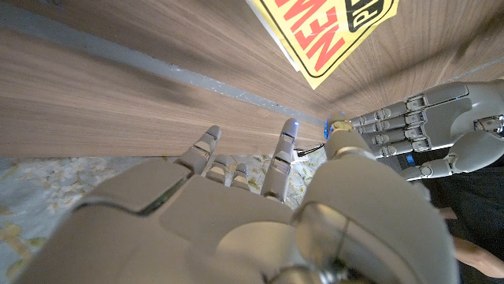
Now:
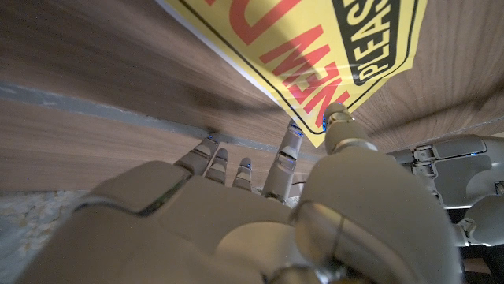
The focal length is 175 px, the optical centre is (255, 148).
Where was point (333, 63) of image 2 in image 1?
[333, 8]
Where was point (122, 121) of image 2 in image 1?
[148, 70]
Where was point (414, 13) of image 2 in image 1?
out of view
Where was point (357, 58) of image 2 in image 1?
[352, 4]
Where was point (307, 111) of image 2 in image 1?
[309, 57]
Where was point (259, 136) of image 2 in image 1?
[263, 89]
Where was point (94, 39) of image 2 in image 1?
out of view
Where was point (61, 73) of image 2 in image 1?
[107, 15]
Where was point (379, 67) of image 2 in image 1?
[369, 13]
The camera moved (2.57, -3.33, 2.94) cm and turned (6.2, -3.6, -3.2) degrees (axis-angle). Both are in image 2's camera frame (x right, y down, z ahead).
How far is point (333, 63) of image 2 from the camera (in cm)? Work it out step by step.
Same point in image 1: (333, 8)
Lens distortion: small, but non-square pixels can throw off triangulation
Estimated depth: about 12.8 cm
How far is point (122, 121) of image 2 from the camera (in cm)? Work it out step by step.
Same point in image 1: (148, 70)
Lens distortion: small, but non-square pixels can throw off triangulation
Estimated depth: about 14.9 cm
